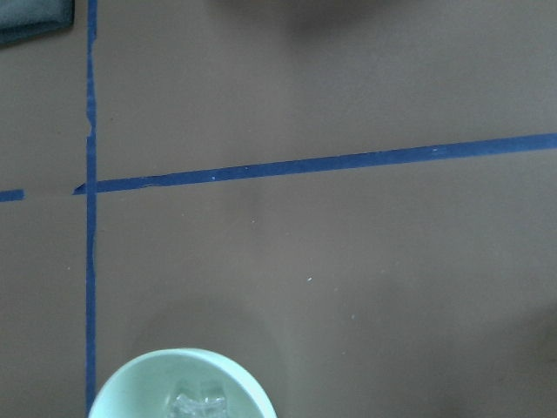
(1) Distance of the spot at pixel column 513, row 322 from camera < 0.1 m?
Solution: No.
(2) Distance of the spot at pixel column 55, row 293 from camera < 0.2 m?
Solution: No.
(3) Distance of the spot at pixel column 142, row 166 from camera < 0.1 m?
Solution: No.
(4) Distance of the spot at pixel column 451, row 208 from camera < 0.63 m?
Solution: Yes.
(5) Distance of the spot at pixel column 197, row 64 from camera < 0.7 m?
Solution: Yes.
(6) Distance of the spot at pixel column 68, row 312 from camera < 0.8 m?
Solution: Yes.
